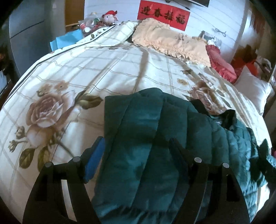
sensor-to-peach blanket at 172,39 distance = 62.7cm
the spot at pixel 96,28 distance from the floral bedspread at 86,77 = 67.9cm
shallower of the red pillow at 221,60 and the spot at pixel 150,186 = The spot at pixel 150,186
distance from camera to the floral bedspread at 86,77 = 28.4cm
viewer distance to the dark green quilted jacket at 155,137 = 13.8cm
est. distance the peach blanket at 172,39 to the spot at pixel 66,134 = 85.1cm
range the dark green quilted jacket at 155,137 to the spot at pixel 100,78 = 23.6cm
